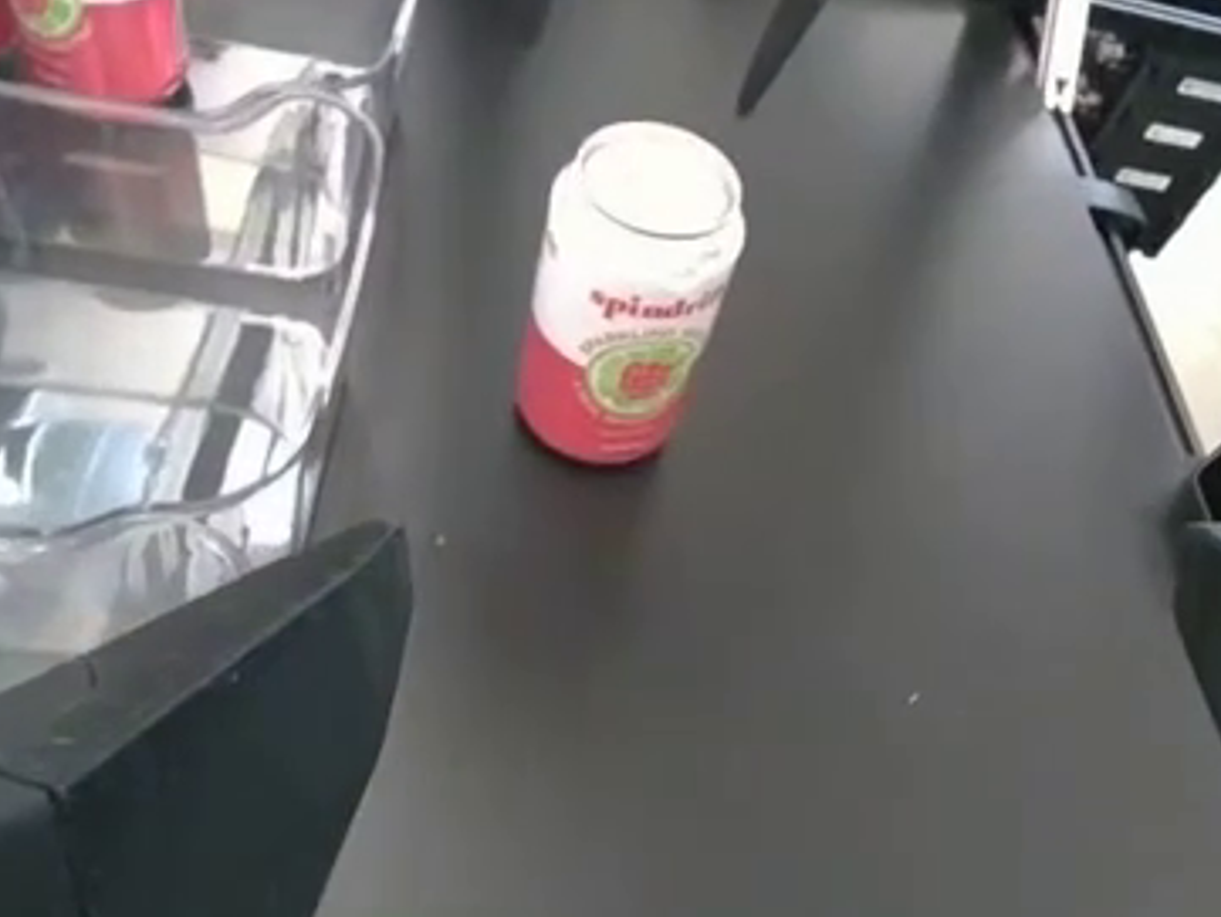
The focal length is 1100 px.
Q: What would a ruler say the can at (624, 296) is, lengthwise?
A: about 12.7cm
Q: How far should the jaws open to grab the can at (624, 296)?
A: about 6.2cm
